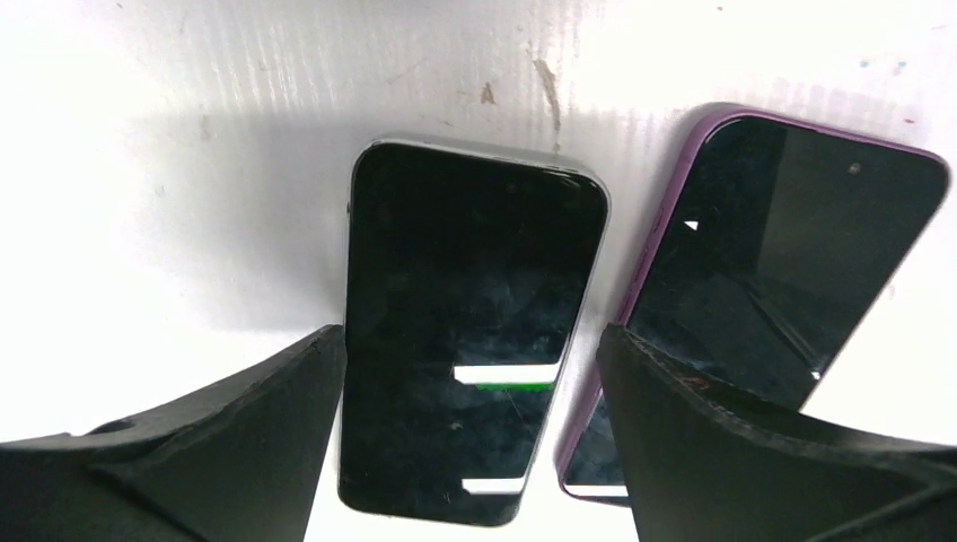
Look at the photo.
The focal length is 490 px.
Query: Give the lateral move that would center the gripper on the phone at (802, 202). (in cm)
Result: Right 9 centimeters.
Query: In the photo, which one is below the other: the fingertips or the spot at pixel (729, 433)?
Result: The spot at pixel (729, 433).
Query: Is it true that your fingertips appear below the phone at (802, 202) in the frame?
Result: Yes.
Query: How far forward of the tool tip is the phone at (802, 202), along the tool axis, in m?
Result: Approximately 0.02 meters.
